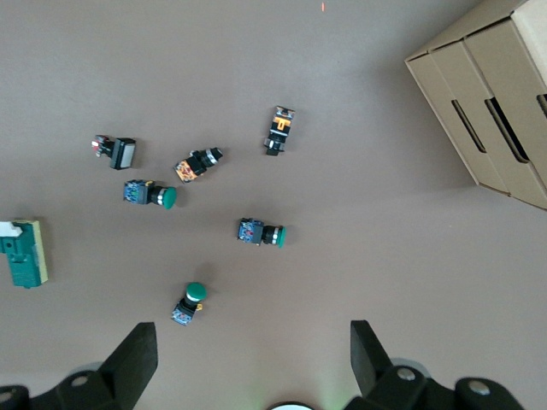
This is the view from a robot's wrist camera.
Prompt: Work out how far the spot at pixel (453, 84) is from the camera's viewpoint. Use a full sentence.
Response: Measured from the camera, the spot at pixel (453, 84) is 41.5cm away.

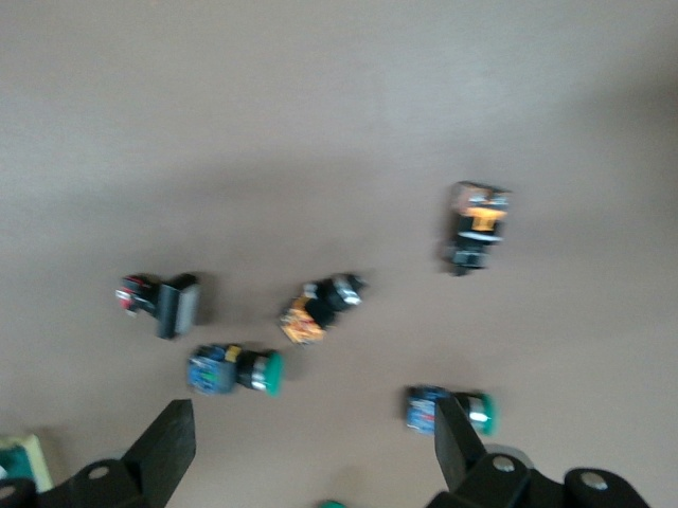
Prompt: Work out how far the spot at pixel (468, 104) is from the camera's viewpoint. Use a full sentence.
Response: Measured from the camera, the spot at pixel (468, 104) is 32.4cm away.

